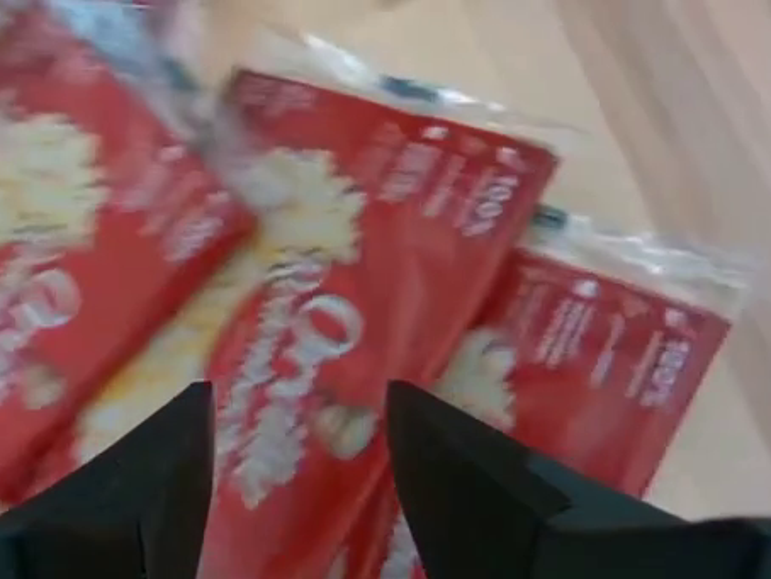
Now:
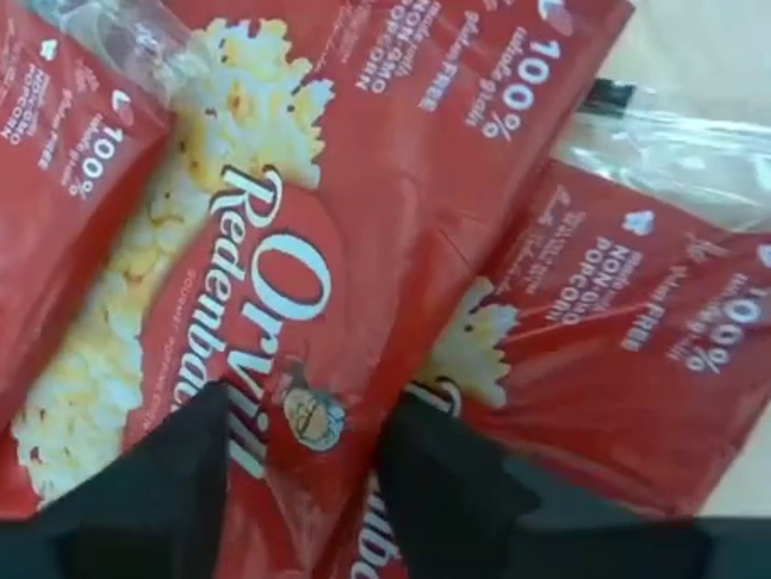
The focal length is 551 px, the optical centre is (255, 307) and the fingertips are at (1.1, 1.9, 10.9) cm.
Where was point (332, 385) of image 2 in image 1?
[360, 404]
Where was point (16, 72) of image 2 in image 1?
[141, 161]
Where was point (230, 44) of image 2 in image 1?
[288, 166]
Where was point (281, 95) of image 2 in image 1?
[326, 202]
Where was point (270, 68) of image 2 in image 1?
[319, 183]
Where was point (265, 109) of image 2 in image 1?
[314, 210]
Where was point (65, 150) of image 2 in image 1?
[169, 223]
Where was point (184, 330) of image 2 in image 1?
[236, 366]
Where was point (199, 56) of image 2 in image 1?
[269, 174]
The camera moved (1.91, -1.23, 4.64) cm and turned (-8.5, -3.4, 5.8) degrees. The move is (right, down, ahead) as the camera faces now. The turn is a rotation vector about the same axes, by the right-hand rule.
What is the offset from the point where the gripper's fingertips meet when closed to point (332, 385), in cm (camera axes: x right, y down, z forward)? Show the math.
In image 1: (360, 404)
Lens distortion: small
With the camera's turn undone = (360, 404) rotated by (8.5, 3.4, -5.8) degrees = (398, 309)
Parallax in y = 309 - 385 = -76 px
Pixels from centre = 309 - 307 = 2 px
Depth = (focal length × move down - pixels from centre × move ahead) / parallax = (551 × (-1.23) - 2 × 4.64) / (-76) = (-677.73 - 9.28) / (-76) = -687.01 / (-76) = 9.0 cm
Right of the camera = (x - centre x) × depth / focal length = (332 - 255) × 9.0 / 551 = 1.3 cm
Down from the camera = (y - centre y) × depth / focal length = (385 - 307) × 9.0 / 551 = 1.3 cm
From the fingertips = (right, down, depth) - fingertips = (1.3, 1.3, 9.0) - (1.1, 1.9, 10.9) = (0.2, -0.6, -1.9) cm
Would closing now pinch that exact spot? maybe
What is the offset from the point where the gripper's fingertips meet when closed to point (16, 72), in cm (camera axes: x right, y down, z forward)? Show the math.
In image 1: (141, 161)
Lens distortion: small
With the camera's turn undone = (141, 161) rotated by (8.5, 3.4, -5.8) degrees = (151, 83)
Parallax in x = 151 - 16 = 135 px
Pixels from centre = 151 - 255 = -104 px
Depth = (focal length × move right - pixels from centre × move ahead) / parallax = (551 × 1.91 - (-104) × 4.64) / 135 = (1052.41 - (-482.56)) / 135 = 1534.97 / 135 = 11.4 cm
Right of the camera = (x - centre x) × depth / focal length = (16 - 255) × 11.4 / 551 = -4.9 cm
Down from the camera = (y - centre y) × depth / focal length = (72 - 307) × 11.4 / 551 = -4.9 cm
From the fingertips = (right, down, depth) - fingertips = (-4.9, -4.9, 11.4) - (1.1, 1.9, 10.9) = (-6.0, -6.8, 0.5) cm
Would closing now pinch that exact spot? no
